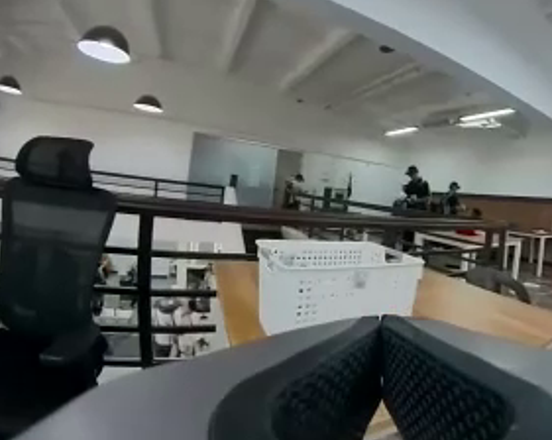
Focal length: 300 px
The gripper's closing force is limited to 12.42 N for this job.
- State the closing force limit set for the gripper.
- The closing force limit is 12.42 N.
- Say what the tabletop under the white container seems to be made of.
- It seems to be made of wood or a wood-look laminate.
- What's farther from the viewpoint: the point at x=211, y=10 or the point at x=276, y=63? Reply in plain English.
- Of the pair the point at x=211, y=10 and the point at x=276, y=63, the one farther out is the point at x=276, y=63.
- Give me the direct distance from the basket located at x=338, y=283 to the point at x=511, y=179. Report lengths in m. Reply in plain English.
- The direct distance between the basket located at x=338, y=283 and the point at x=511, y=179 works out to 6.01 meters.
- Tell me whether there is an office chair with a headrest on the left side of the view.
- Yes, there is.
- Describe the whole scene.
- The view looks across an upper level of a bright indoor workspace, with dark railings overlooking a lower floor. A white container with holes sits on a wooden table behind the dark gripper, and a black chair stands to the left. In the background, people stand near tables under ceiling lights.
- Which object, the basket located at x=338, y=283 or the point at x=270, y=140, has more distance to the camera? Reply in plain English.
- Of the pair the basket located at x=338, y=283 and the point at x=270, y=140, the one farther out is the point at x=270, y=140.
